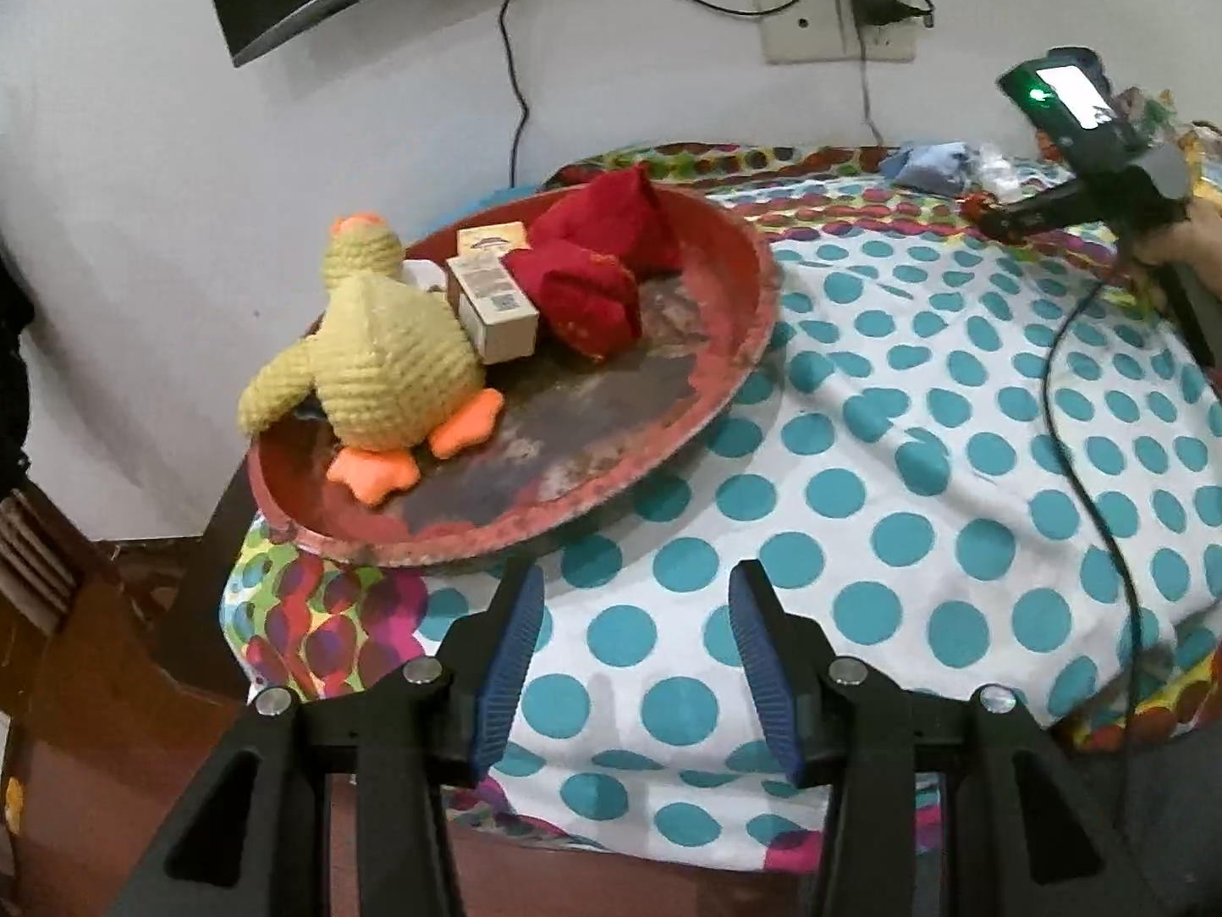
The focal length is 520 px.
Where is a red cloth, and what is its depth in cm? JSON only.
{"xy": [584, 295], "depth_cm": 24.8}
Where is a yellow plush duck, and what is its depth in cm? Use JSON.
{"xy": [391, 364], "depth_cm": 22.0}
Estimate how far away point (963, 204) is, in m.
0.35
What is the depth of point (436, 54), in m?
0.41
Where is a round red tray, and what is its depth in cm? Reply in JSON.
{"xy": [580, 429], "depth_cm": 25.0}
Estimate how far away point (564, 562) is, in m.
0.20
